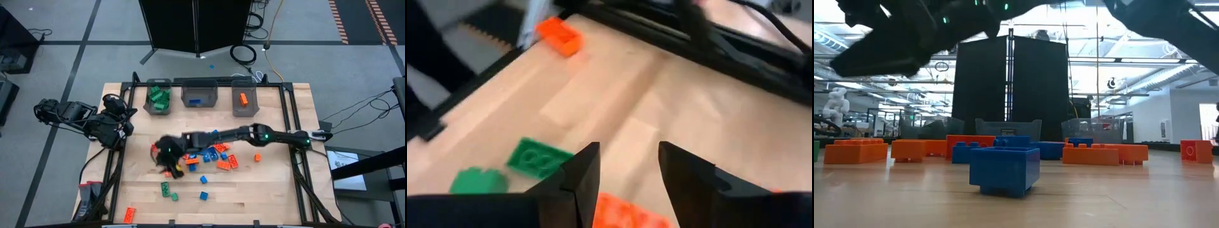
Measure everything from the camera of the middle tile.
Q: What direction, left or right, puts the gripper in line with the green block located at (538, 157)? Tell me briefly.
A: To line up with the green block located at (538, 157), the gripper must shift left.
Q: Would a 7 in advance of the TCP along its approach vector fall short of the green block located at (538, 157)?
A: no
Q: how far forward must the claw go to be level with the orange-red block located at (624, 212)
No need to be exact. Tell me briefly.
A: The approach-axis offset between the TCP and the orange-red block located at (624, 212) is 4 cm.
